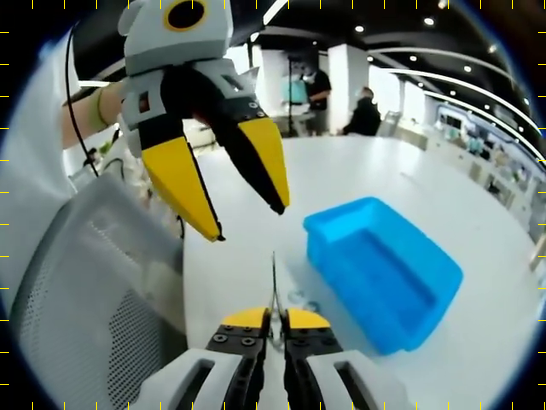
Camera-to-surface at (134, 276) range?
6.3 in
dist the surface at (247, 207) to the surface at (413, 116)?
212.3 in
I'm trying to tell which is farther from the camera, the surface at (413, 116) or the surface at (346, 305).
the surface at (413, 116)
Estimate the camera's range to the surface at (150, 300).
6.3 in
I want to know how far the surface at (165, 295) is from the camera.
7.2 in
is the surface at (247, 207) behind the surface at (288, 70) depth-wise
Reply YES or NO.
NO
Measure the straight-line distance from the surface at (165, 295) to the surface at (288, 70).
80.1 in
